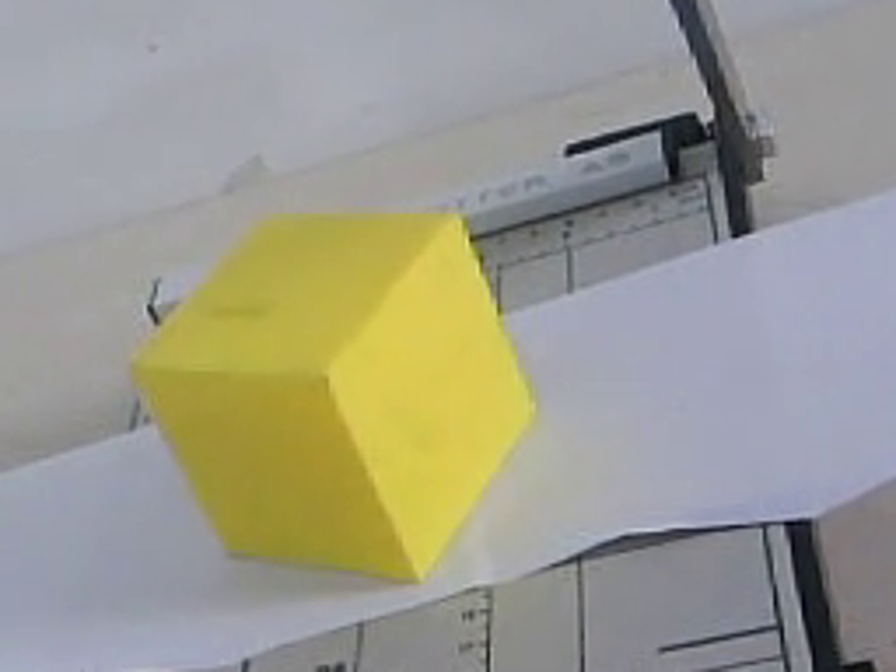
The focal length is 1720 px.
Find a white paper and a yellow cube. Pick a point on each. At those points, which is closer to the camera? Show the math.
White paper: pixel (743, 383), depth ≈ 39.6 cm
Yellow cube: pixel (334, 386), depth ≈ 35.6 cm
Comparison: 35.6 < 39.6
Closer to the camera: yellow cube
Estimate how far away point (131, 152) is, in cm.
68.1
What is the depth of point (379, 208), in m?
0.625
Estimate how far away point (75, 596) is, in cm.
43.2
